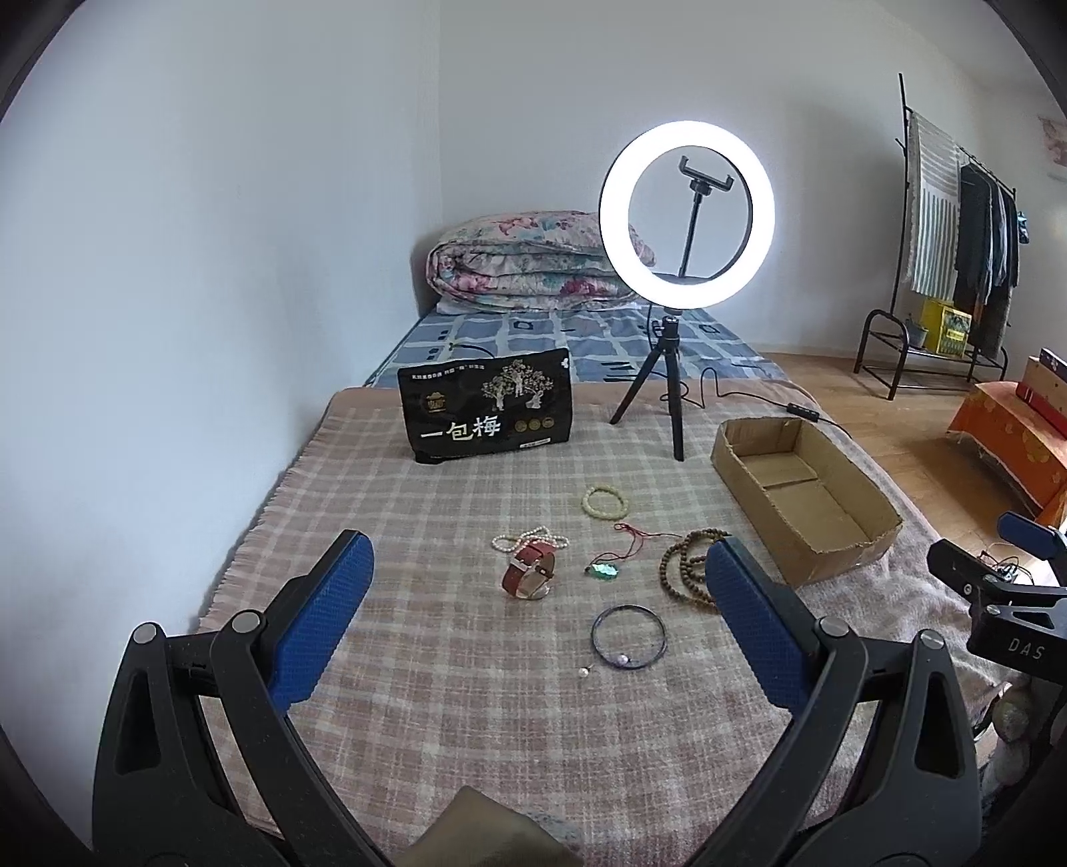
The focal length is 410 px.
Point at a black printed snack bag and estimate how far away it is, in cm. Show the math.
Position in the image: (485, 413)
Edge pixels: (403, 417), (572, 394)
Span in the image = √((572 − 403)² + (417 − 394)²) = 171 px
Actual span ≈ 23.8 cm
Depth = focal length × actual span ÷ span in the image = 410 × 23.8 ÷ 171 = 57.1 cm
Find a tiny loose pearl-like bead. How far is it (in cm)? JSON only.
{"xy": [584, 672], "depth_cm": 29.8}
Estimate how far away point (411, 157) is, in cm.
109.5
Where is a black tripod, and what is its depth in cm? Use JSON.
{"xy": [670, 343], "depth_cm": 56.0}
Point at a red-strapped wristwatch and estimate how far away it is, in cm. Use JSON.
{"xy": [531, 569], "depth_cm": 35.5}
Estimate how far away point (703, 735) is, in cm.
23.6
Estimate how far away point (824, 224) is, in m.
1.544
